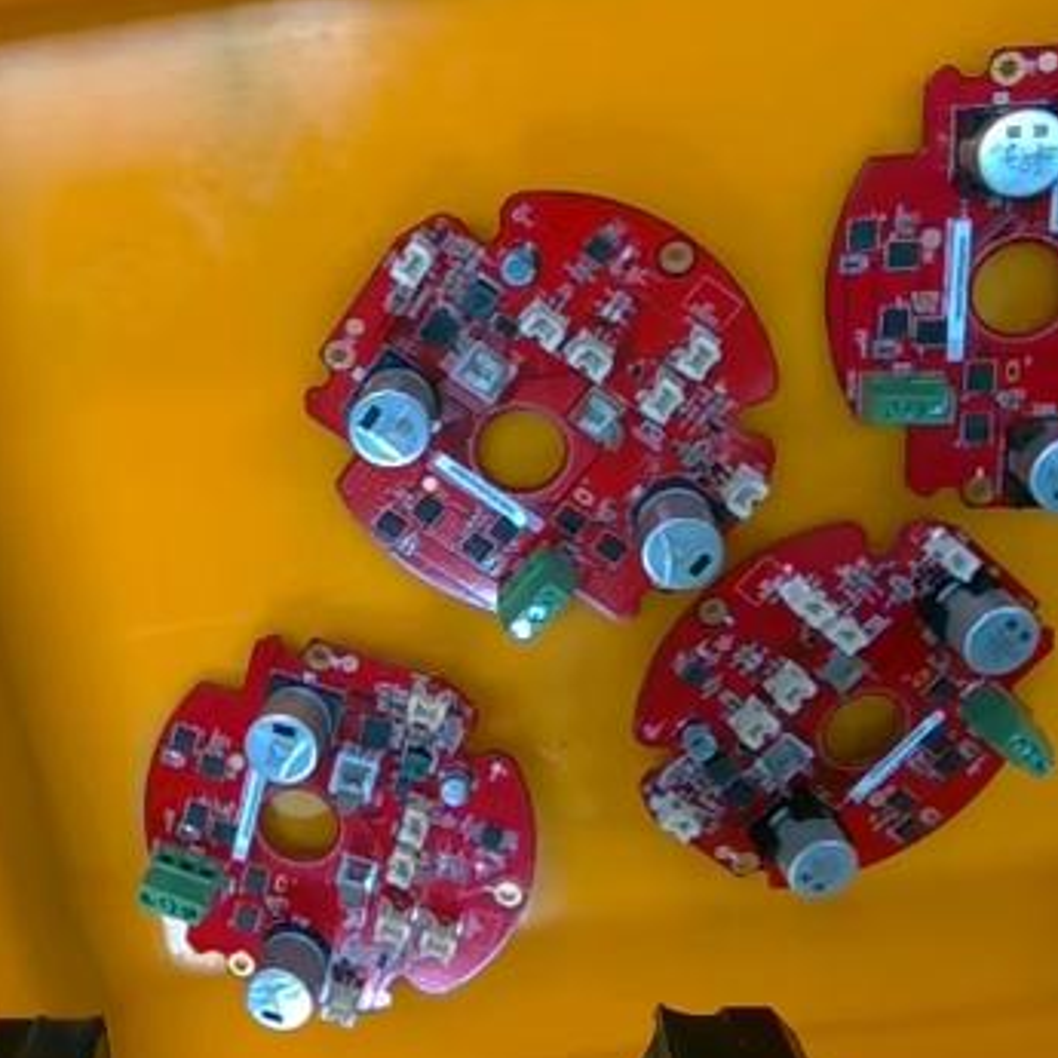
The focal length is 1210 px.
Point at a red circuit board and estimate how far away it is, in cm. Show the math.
Location: (602, 311)
Endpoints: (380, 540), (712, 259)
Apparent size = √((712 − 380)² + (540 − 259)²) = 435 px
True size ≈ 9.0 cm
Depth = focal length × true size ÷ apparent size = 1210 × 9.0 ÷ 435 = 25.0 cm
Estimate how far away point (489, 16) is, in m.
0.233
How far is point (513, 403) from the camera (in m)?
0.245
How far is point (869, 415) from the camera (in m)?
0.240
